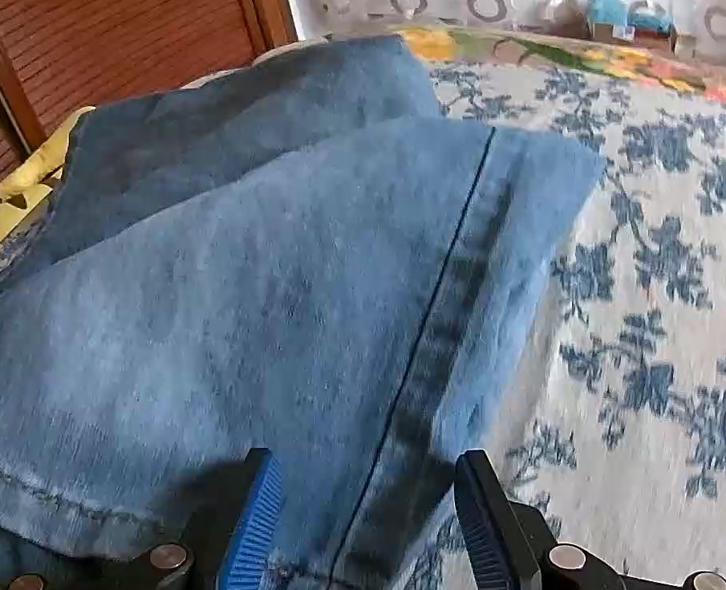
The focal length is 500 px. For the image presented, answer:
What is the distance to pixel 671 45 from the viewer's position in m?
1.46

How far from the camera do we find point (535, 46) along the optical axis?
3.440 feet

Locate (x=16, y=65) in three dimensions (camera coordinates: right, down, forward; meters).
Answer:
(-0.560, -0.391, 0.616)

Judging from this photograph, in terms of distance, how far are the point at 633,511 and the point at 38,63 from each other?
3.098ft

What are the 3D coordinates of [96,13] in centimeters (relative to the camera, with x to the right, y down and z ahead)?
(-48.7, -53.4, 73.1)

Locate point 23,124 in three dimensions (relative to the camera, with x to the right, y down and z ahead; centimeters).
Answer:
(-56.1, -30.0, 66.7)

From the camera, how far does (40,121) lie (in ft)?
2.27

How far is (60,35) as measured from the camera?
677mm

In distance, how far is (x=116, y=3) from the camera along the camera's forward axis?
0.76 metres

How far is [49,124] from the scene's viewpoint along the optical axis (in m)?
0.71

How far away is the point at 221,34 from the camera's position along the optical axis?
1.04 m

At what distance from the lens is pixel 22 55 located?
622 mm

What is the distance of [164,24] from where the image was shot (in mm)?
885
